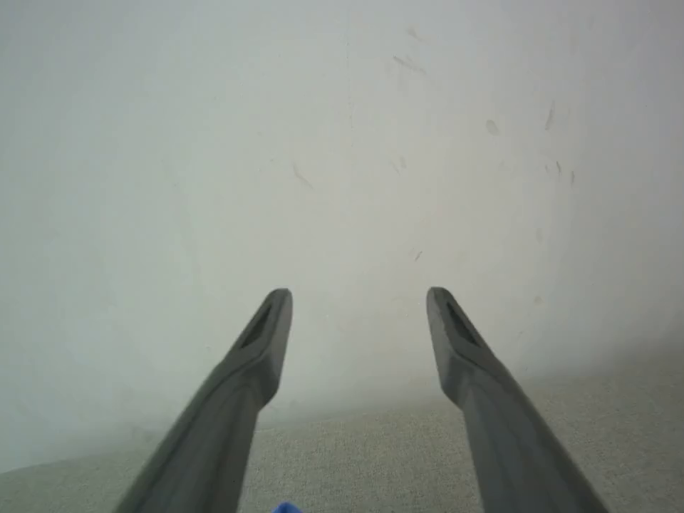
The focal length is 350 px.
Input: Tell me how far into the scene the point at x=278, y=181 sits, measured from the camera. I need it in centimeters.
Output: ~37.0 centimeters.
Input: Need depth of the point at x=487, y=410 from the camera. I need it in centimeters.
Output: ~6.6 centimeters.
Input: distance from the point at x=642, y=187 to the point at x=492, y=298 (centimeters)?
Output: ~21.5 centimeters.
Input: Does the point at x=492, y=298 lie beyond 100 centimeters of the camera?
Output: No.
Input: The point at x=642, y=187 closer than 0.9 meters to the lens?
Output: Yes.
